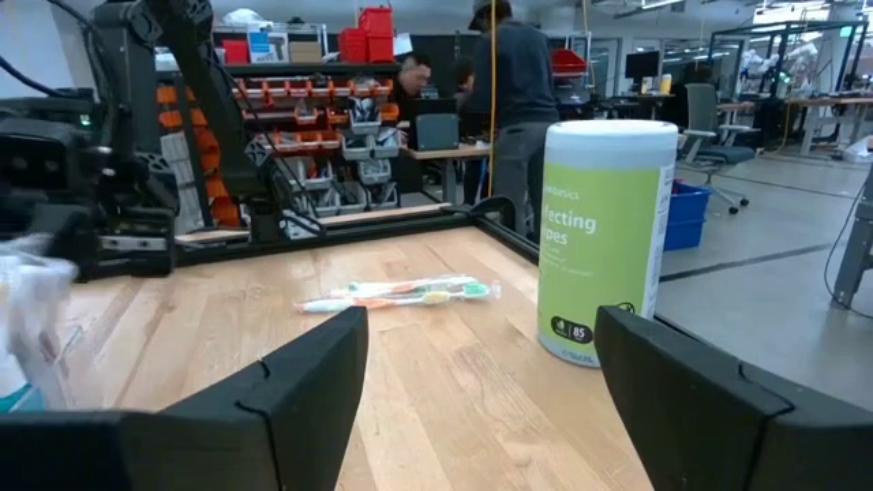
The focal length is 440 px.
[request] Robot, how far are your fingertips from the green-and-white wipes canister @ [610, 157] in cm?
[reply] 27.3 cm
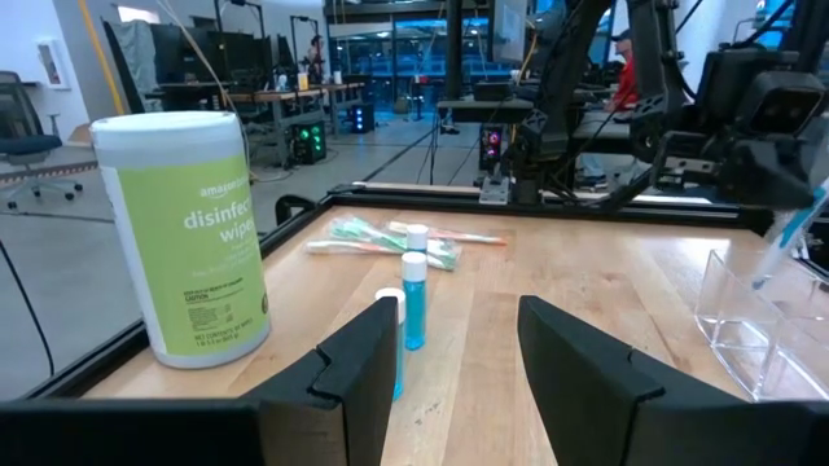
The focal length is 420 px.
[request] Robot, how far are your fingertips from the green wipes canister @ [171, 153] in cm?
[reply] 29.1 cm
